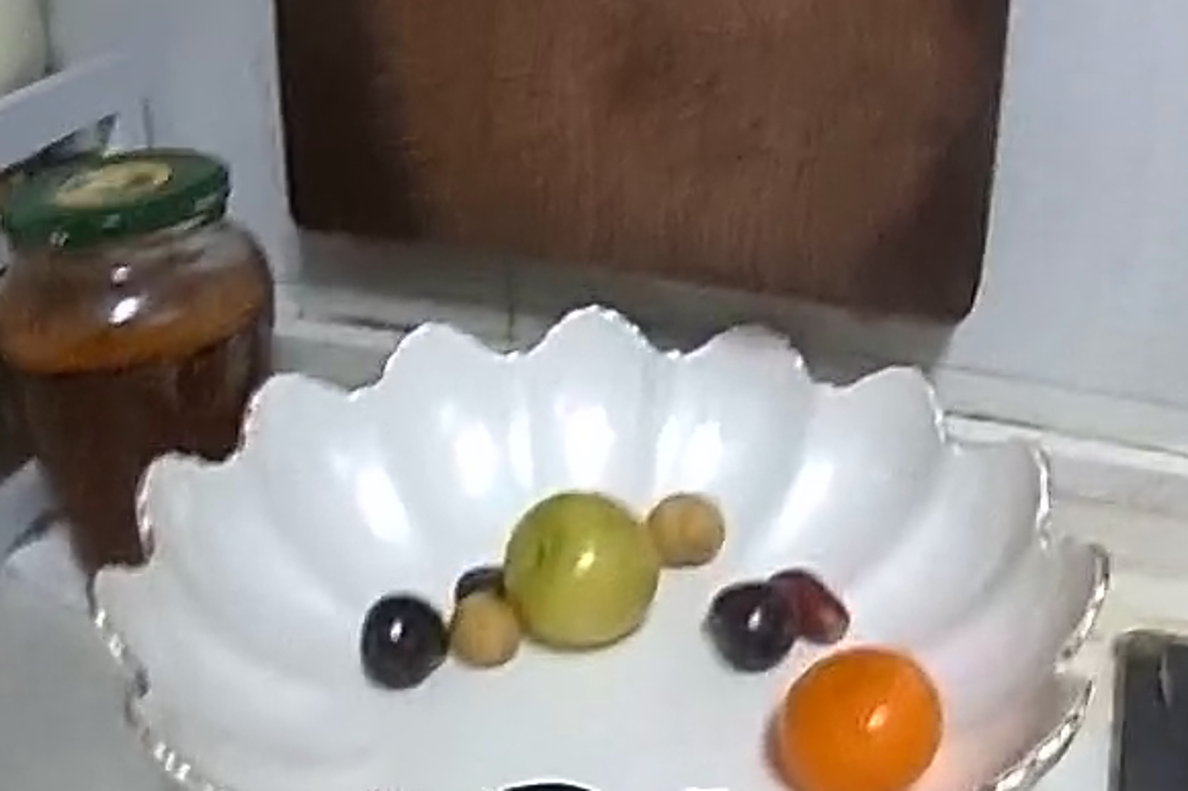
> Can you confirm whether the green fruit at pixel column 580, row 556 is wider than 3.7 cm? Answer yes or no.
Yes.
> Which side of the orange at pixel column 853, row 732 is the jar at pixel column 136, row 308 on in the image, left or right?
Left.
> Moving the green fruit at pixel column 580, row 556 toward the orange at pixel column 853, row 732: is that a move to the left or to the right in this view?
Right.
> Which way does the jar at pixel column 136, row 308 have to go in the picture to reach the green fruit at pixel column 580, row 556? Up or down?
Down.
